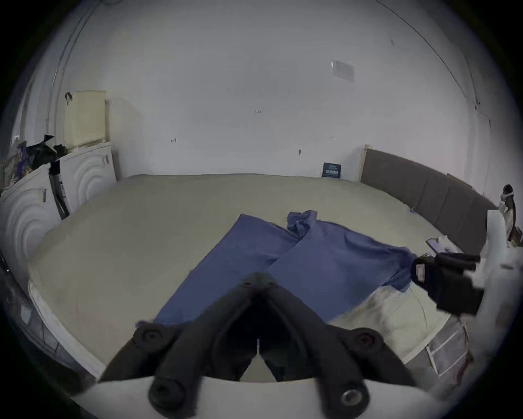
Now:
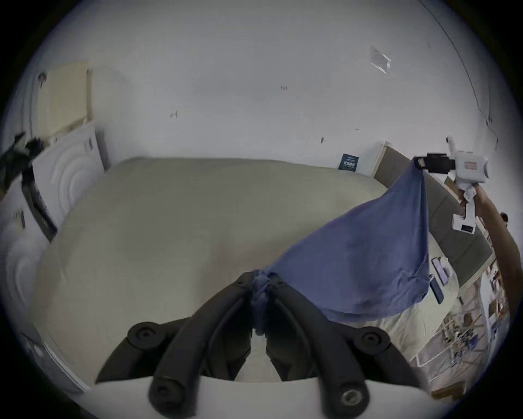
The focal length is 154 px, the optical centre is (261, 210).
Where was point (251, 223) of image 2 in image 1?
[216, 206]
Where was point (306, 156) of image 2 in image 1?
[287, 168]
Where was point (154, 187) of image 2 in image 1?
[152, 189]
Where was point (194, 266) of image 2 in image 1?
[161, 227]
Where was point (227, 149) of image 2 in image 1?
[216, 167]
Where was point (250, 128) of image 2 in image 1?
[234, 147]
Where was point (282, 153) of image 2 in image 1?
[264, 167]
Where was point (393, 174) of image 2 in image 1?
[378, 175]
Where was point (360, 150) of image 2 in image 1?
[341, 157]
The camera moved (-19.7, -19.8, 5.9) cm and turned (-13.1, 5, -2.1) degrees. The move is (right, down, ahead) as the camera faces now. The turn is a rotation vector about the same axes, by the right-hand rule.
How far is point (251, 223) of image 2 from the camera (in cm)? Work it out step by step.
Same point in image 1: (216, 206)
Lens distortion: small
Corrected for the turn = (216, 206) rotated by (13.1, -5, 2.1) degrees = (200, 167)
Shift in y = 167 - 223 = -56 px
Pixels from centre = 167 - 210 = -43 px
Depth = (focal length * move down - pixels from centre * move ahead) / shift = (154 * (-19.8) - (-43) * 5.9) / (-56) = (-3049.2 - (-253.7)) / (-56) = -2795.5 / (-56) = 49.9 cm
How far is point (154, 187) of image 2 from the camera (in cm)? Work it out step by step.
Same point in image 1: (152, 189)
Lens distortion: too large to triangulate
Depth ~ 58.1 cm
